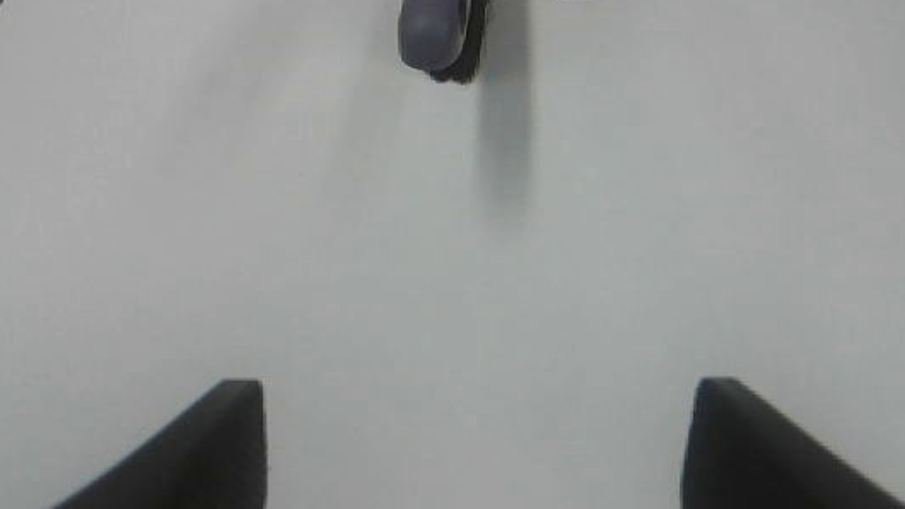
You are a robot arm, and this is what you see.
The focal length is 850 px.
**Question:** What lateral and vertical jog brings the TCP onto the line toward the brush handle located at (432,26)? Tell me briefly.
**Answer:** Move the gripper 1.3 cm left and 2.2 cm up.

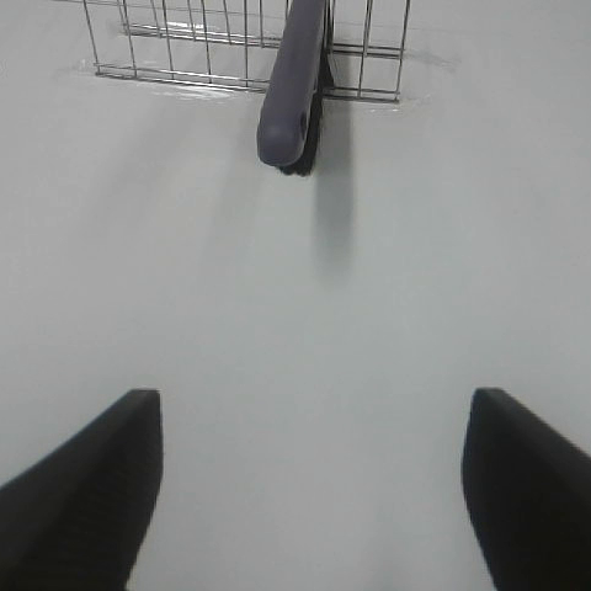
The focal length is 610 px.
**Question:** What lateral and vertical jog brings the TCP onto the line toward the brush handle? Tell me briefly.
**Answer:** Move the gripper 1.2 cm left and 2.5 cm up.

